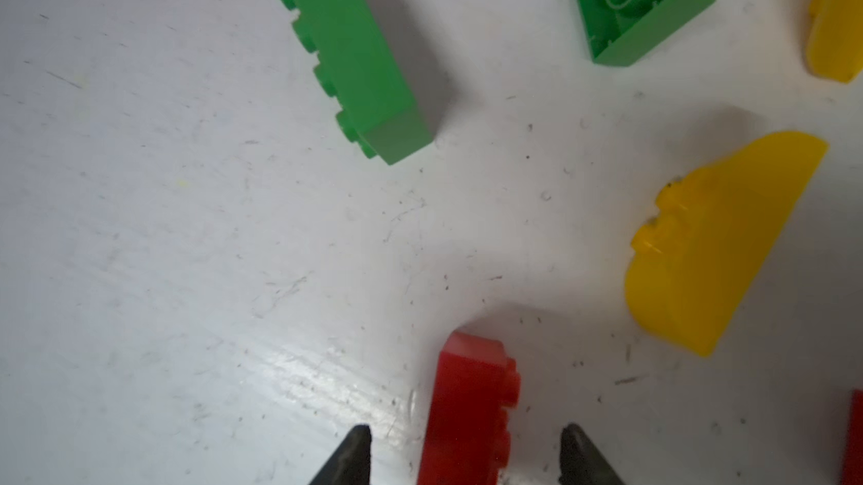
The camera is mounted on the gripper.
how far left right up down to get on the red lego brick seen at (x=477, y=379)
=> right by 2 mm / up by 16 mm
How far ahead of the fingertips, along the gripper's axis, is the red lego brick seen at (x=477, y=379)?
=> ~6 mm
